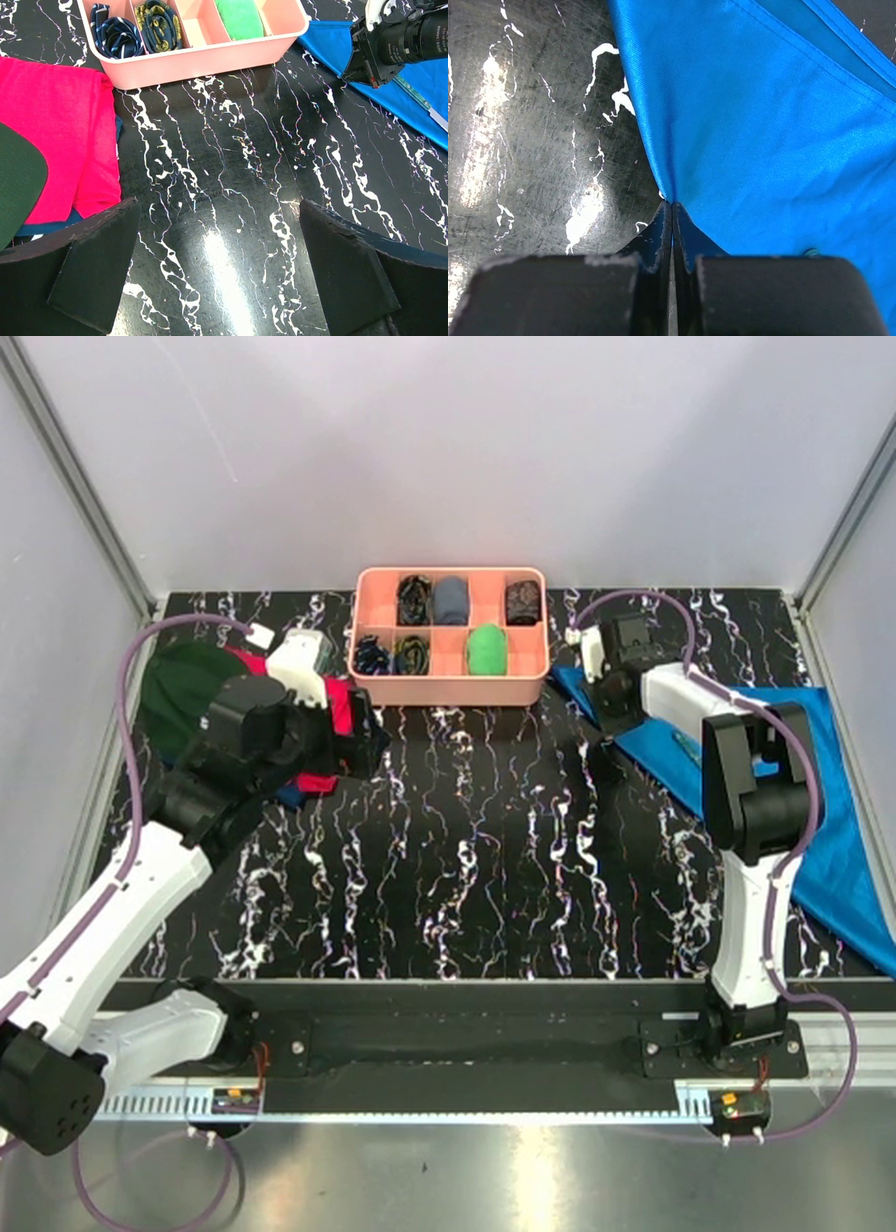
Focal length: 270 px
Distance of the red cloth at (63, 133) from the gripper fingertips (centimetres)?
28 centimetres
